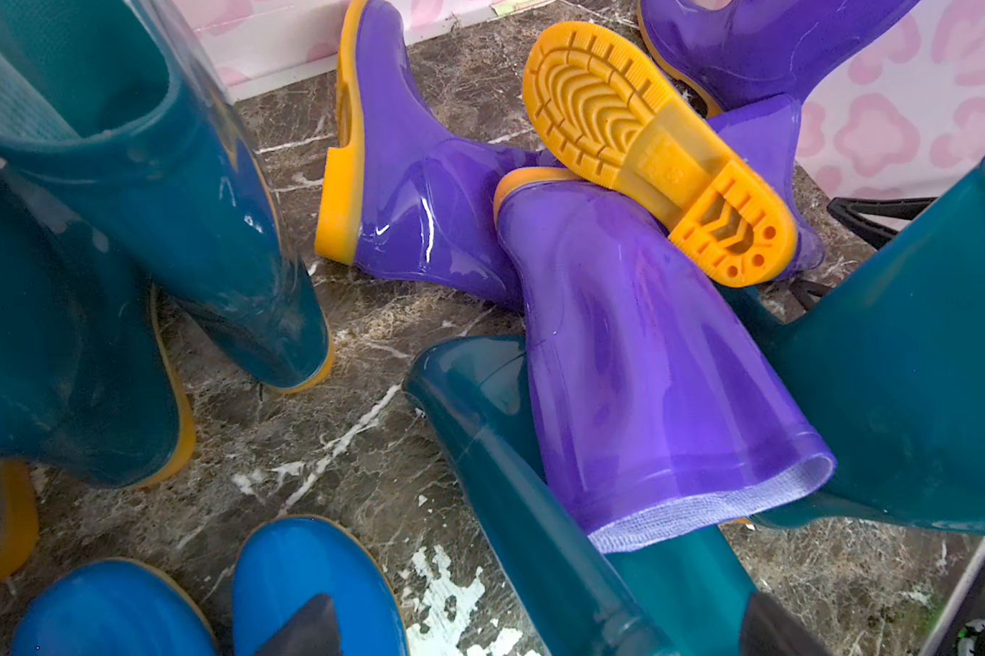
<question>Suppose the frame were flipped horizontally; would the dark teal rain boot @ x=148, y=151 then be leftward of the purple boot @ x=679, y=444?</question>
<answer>no</answer>
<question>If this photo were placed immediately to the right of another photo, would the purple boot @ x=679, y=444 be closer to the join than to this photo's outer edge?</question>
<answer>no</answer>
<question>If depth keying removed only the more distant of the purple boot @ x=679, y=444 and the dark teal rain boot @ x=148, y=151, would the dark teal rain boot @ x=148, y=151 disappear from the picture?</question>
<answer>no</answer>
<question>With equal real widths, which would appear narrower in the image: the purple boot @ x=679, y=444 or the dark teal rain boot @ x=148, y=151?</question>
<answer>the purple boot</answer>
